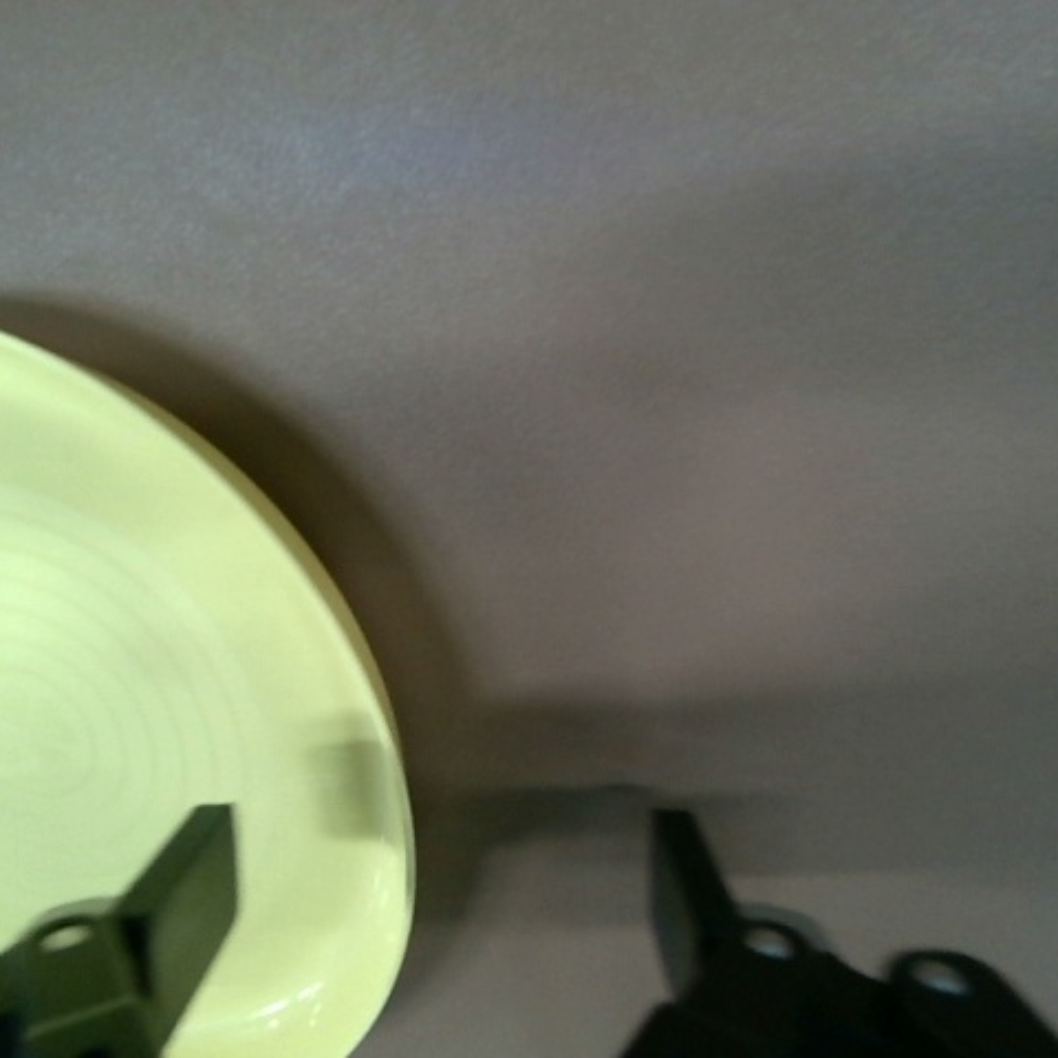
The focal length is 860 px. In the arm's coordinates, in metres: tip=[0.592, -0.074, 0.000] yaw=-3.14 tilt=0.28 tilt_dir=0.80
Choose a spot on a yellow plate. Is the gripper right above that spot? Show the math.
Yellow plate: pixel (69, 638)
Spot straight below the gripper: (455, 832)
Offset right in the picture: about -0.074 m
Offset up in the picture: about 0.038 m
Picture right, in the arm's axes = (cos(yaw), sin(yaw)) = (cos(-3.14), sin(-3.14)) = (-1.000, -0.002)
Picture up, in the arm's axes = (-sin(yaw), cos(yaw)) = (0.002, -1.000)
Move = offset right * picture right + offset up * picture up = -0.074 * (-1.000, -0.002) + 0.038 * (0.002, -1.000) = (0.074, -0.038) m
Target = tip + move = (0.592, -0.074) + (0.074, -0.038) = (0.666, -0.112) m
Distance to move = sqrt(0.074^2 + (-0.038)^2) = 0.083 m
Lined up (within 0.02 m)? 0.083 >= 0.02, so no
